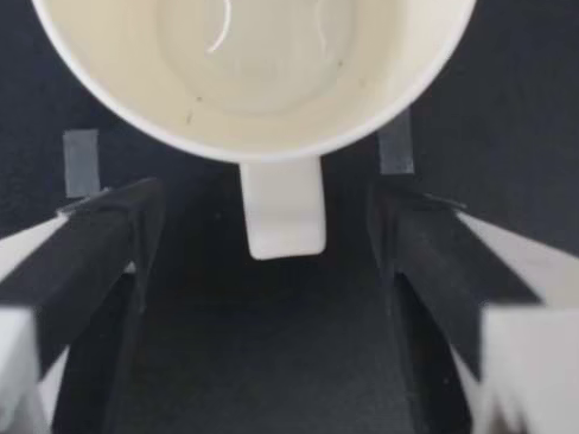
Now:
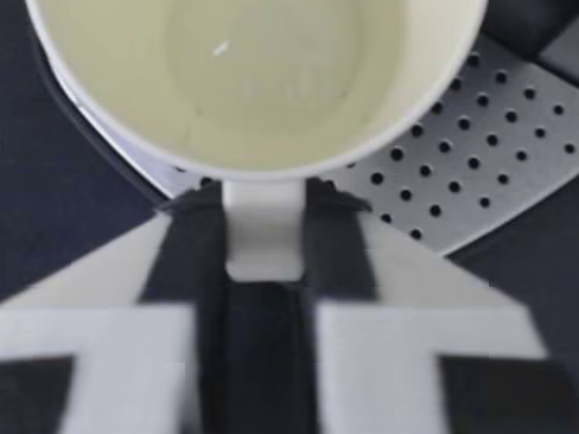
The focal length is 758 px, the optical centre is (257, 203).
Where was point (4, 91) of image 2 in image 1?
out of view
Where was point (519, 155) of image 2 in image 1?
out of view
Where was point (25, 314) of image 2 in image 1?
moved
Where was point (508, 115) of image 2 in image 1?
out of view
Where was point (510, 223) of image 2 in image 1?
out of view
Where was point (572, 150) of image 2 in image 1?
out of view
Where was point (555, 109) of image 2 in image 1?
out of view
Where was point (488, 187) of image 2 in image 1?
out of view
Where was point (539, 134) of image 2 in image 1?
out of view
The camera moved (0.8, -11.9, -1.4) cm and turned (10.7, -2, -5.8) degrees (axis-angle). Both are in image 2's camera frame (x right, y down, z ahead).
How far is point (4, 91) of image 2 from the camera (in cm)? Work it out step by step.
Match in image 1: out of view, so can't triangulate
Depth ~ 25.4 cm
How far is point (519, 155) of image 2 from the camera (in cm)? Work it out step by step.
Match in image 1: out of view, so can't triangulate
Depth ~ 21.6 cm
